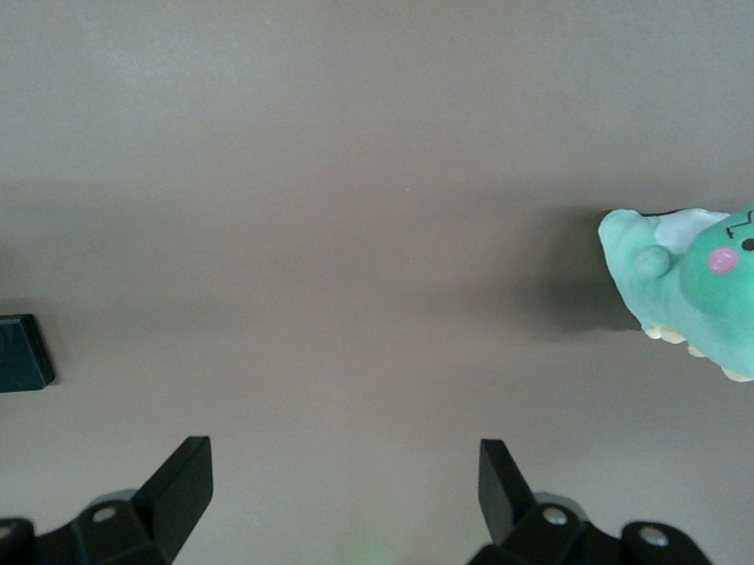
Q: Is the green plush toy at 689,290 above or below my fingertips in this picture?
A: Above.
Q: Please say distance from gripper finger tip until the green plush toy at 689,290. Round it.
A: About 28 cm.
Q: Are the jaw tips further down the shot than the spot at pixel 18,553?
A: No.
